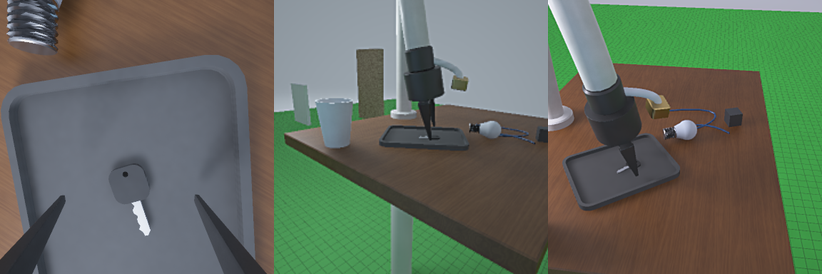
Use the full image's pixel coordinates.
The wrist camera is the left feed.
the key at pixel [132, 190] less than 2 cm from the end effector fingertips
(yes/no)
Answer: Yes.
